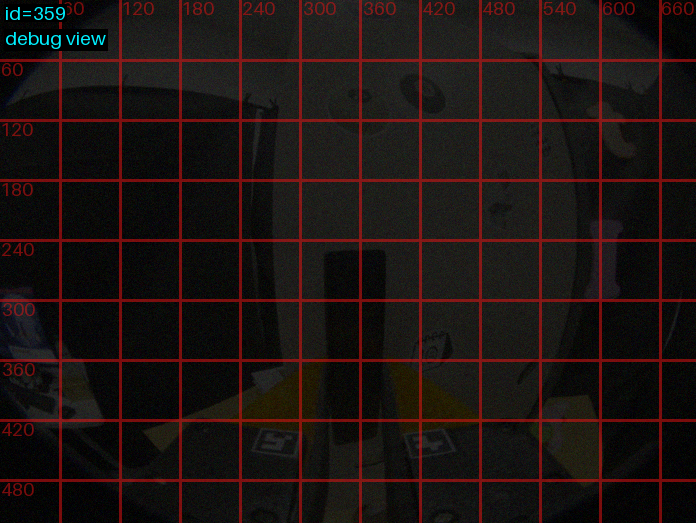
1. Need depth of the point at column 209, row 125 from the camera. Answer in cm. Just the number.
92.7
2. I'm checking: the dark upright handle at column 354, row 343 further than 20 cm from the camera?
no
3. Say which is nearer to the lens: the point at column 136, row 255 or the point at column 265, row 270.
point at column 136, row 255
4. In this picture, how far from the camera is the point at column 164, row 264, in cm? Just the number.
85.1
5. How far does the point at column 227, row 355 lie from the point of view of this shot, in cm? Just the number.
105.7
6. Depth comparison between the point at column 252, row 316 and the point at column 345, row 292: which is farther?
point at column 252, row 316
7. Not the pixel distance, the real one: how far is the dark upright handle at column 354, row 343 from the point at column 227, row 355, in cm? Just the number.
117.0
